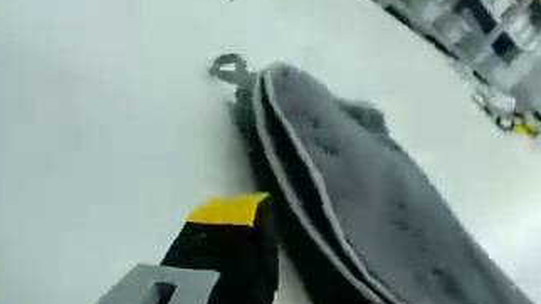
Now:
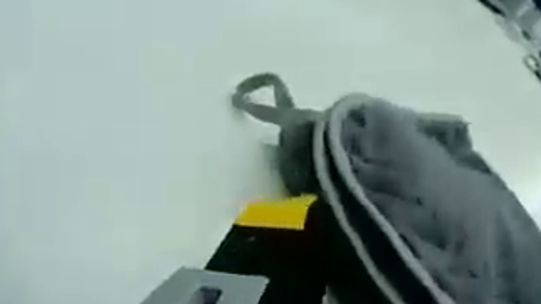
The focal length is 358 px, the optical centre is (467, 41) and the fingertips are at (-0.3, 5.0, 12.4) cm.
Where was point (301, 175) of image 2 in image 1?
[248, 138]
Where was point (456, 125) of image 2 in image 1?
[372, 111]
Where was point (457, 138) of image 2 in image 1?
[373, 122]
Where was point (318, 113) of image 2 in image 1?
[258, 72]
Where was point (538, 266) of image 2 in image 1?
[445, 230]
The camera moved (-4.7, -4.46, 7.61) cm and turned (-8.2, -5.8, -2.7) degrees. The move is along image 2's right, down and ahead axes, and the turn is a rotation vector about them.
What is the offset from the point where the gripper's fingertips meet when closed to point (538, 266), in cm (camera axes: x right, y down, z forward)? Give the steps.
In image 1: (445, 230)
Lens distortion: too large to triangulate
Estimated depth: about 19.6 cm
Right of the camera: about 4.6 cm
Down from the camera: about 14.6 cm
From the fingertips = (right, down, depth) - fingertips = (4.6, 14.6, 19.6) - (-0.3, 5.0, 12.4) = (4.9, 9.6, 7.2) cm
Is that point where the fingertips would close? no
